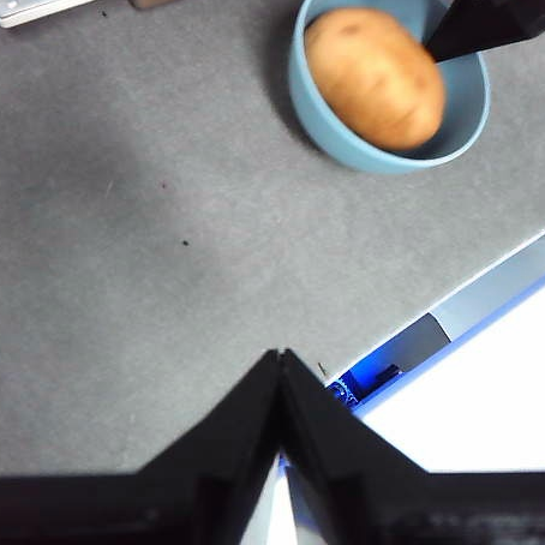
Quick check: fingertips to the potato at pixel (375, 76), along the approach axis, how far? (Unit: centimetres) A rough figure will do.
Approximately 21 centimetres.

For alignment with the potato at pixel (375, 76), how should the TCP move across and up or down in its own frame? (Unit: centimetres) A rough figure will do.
5 centimetres right, 6 centimetres up.

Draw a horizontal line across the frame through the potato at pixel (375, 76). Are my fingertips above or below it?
Below.

